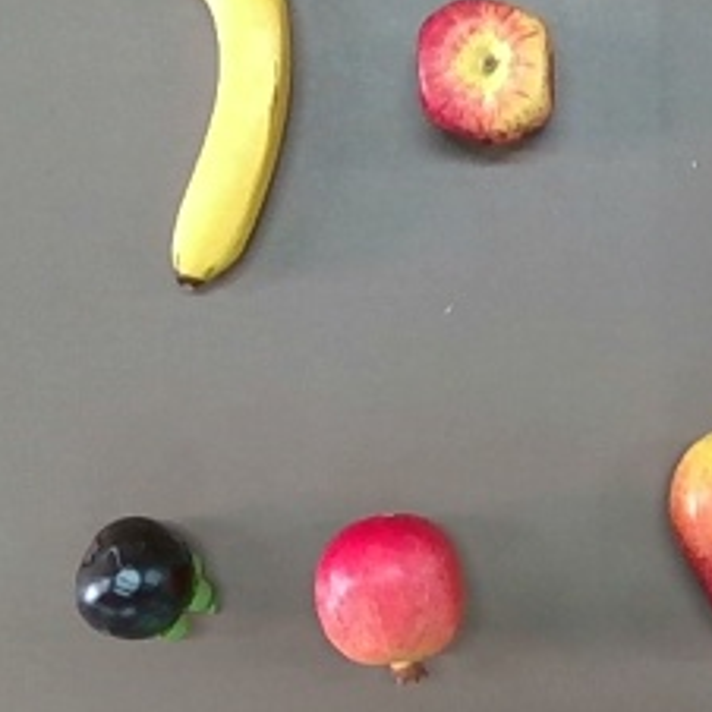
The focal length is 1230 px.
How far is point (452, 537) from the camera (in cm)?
66.1
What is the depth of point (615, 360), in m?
0.645
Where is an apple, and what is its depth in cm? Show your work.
Position in the image: (483, 48)
Edges: (417, 72), (552, 72)
Span in pixels = 552 - 417 = 135 px
Physical span ~ 6.4 cm
Distance = focal length * physical span / span in pixels = 1230 * 6.4 / 135 = 58.3 cm
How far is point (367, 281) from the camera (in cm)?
63.9
